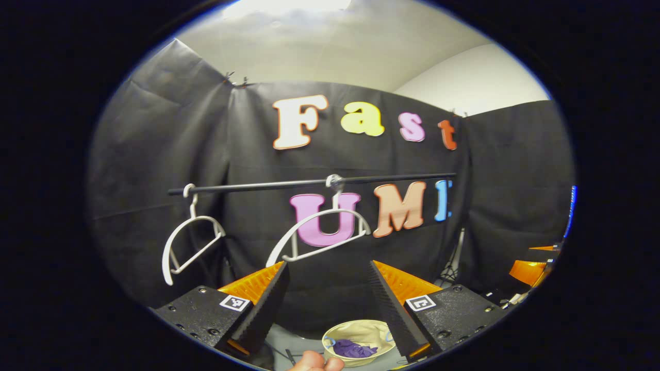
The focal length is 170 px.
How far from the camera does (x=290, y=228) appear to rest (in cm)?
69.3

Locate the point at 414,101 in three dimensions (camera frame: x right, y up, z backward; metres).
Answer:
(0.568, 0.668, -0.851)

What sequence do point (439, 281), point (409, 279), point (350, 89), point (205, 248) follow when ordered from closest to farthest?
point (409, 279), point (205, 248), point (350, 89), point (439, 281)

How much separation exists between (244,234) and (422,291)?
71.0 cm

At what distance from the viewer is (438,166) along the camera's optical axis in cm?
83.4

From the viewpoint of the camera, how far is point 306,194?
72.2cm

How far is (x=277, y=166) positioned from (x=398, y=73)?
248.7 cm

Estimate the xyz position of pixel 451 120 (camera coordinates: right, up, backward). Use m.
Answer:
(0.909, 0.578, -0.878)

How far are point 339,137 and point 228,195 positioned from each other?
59.0 cm

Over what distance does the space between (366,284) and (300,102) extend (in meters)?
1.15

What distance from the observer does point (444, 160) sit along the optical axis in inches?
33.28

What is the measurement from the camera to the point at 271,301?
0.08 metres

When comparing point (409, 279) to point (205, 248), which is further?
point (205, 248)

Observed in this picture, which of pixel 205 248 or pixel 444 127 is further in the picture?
pixel 444 127

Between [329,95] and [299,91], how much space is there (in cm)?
16.7

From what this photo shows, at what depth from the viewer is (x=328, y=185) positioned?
0.37 meters

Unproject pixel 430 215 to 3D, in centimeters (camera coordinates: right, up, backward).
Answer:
(58.2, -17.4, -81.0)

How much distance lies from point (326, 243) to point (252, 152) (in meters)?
0.59

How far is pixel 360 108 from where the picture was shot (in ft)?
2.56

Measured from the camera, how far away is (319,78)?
1.92m

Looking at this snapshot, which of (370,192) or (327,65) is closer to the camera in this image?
(370,192)

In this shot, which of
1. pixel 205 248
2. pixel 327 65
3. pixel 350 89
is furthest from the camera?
pixel 327 65

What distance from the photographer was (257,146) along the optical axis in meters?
0.69
